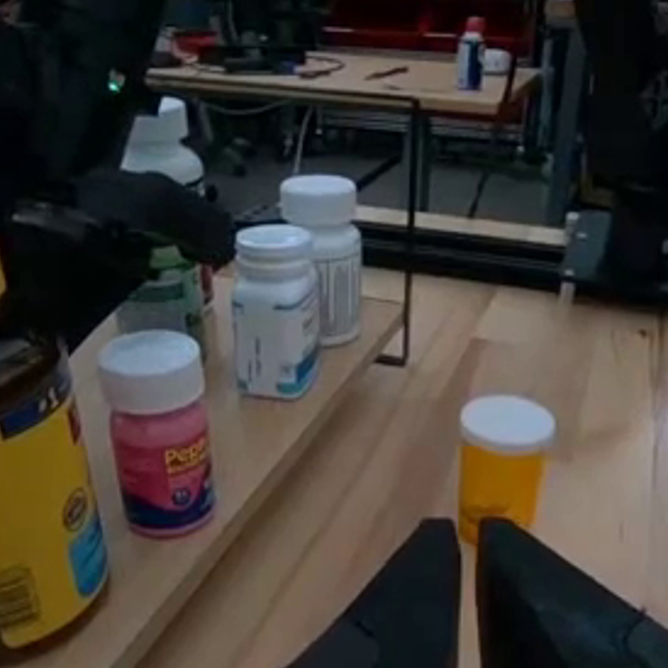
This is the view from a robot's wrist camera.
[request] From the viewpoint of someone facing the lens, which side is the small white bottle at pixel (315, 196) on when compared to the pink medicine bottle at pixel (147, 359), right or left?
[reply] left
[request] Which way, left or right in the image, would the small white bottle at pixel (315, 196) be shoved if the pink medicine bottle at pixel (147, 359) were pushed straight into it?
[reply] right
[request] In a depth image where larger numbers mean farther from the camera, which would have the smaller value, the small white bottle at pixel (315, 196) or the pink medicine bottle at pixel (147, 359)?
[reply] the pink medicine bottle
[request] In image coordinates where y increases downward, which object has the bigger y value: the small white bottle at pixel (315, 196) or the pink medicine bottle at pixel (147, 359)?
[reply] the pink medicine bottle
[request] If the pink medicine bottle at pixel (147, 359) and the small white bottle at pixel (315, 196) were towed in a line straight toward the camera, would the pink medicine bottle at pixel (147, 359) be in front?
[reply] yes
